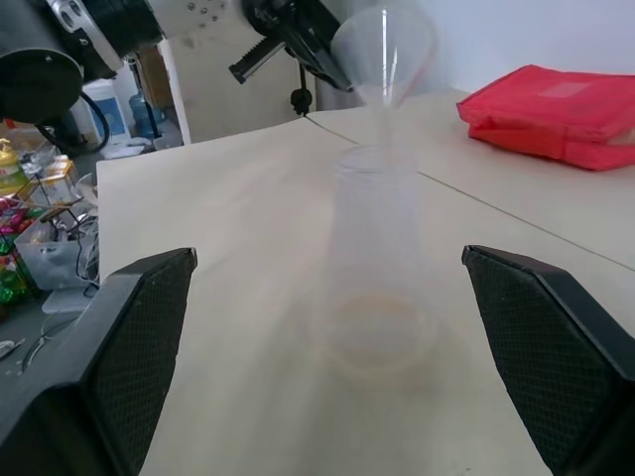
Tell me how far into the scene the point at 296,35 sits, measured from the camera.
Answer:
11 inches or so.
Seen from the camera, which is farther off, the point at 236,210 or the point at 496,311?
Answer:
The point at 236,210 is farther.
Need to know the nearer one: the point at 559,418 or the point at 404,362.
Answer:
I'd say the point at 559,418.
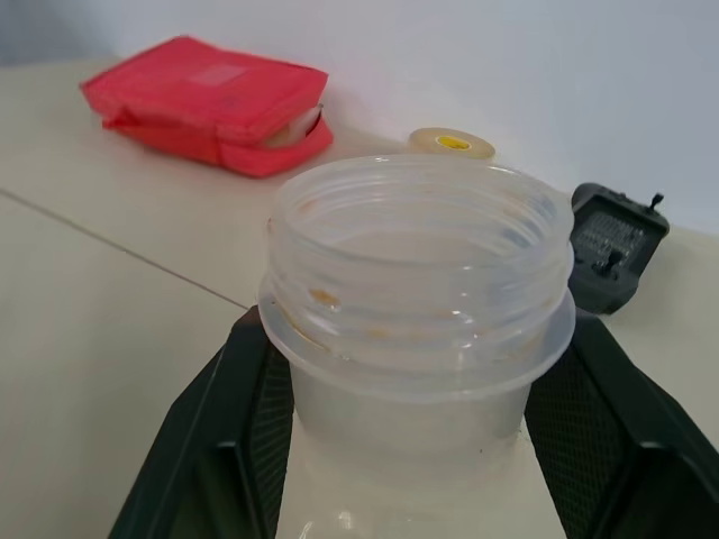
Tell me how far into the scene the point at 282,153 sits, measured from the camera.
Answer:
18 inches or so.
Seen from the camera, which is farther off, the point at 561,404 or the point at 590,231?
Answer:
The point at 590,231 is farther.
Need to know the nearer one: the point at 613,378 or the point at 248,134.
Answer:
I'd say the point at 613,378.
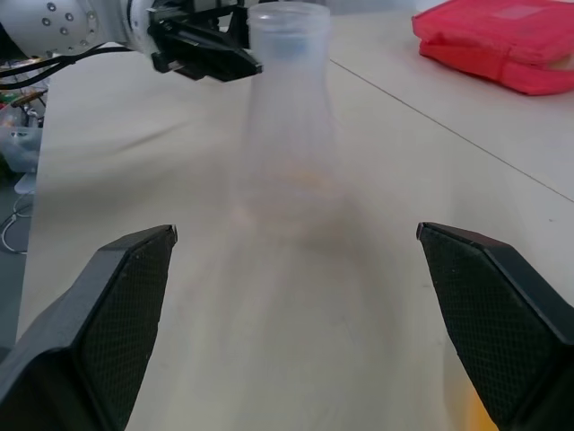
Tell me how far into the scene the point at 520,273 sits, measured from the camera.
Answer:
3 inches or so.
Seen from the camera, which is farther off, the point at 480,310 or the point at 570,277?
Answer:
The point at 570,277 is farther.
Need to know the nearer one: the point at 223,363 or the point at 295,305.
Answer:
I'd say the point at 223,363.
